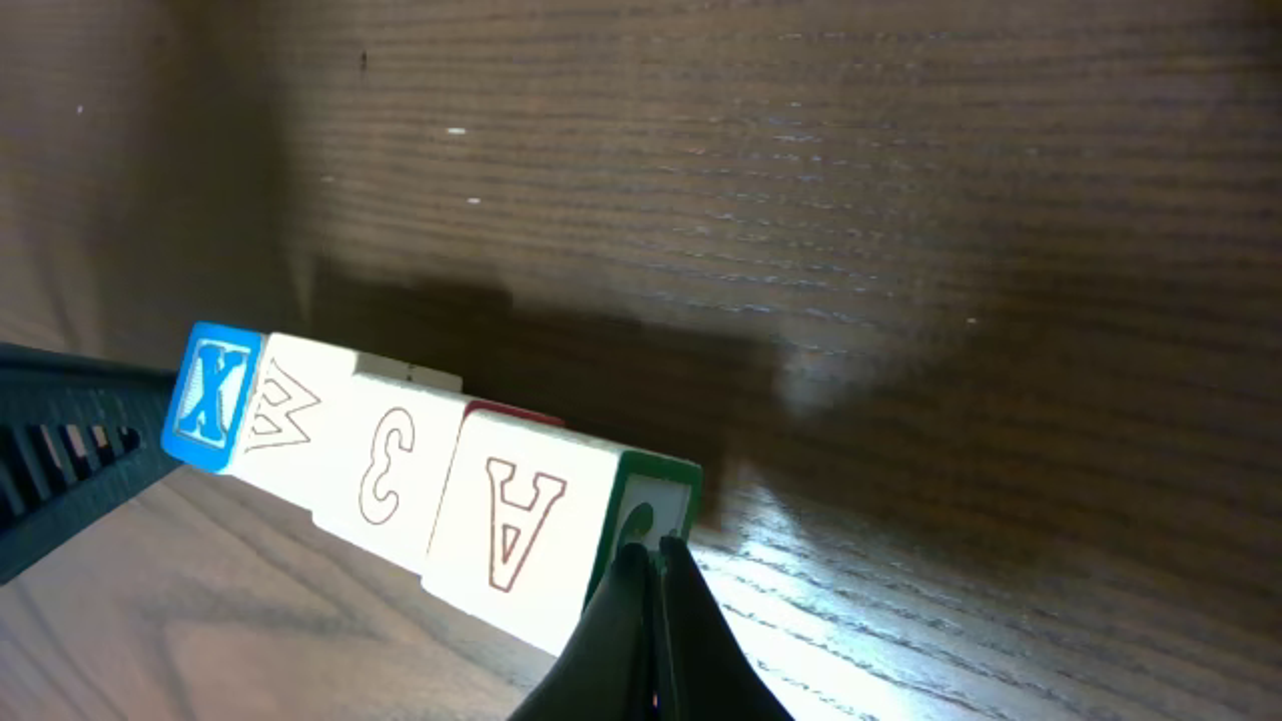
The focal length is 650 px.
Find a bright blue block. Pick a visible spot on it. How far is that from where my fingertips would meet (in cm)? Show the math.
Where the fingertips would meet: at (633, 596), depth ≈ 9.5 cm
Bright blue block: at (225, 349), depth ≈ 13.7 cm
Forward = object depth - fingertip depth = 13.7 - 9.5 = 4.2 cm
Right of the fingertips ≈ -8.7 cm
Down from the fingertips ≈ -3.7 cm
Distance = √(forward² + right² + down²) = √(4.2² + (-8.7)² + (-3.7)²) = 10.3 cm
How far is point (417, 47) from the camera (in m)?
0.16
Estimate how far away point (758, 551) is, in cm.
12.2
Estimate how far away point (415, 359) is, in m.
0.16
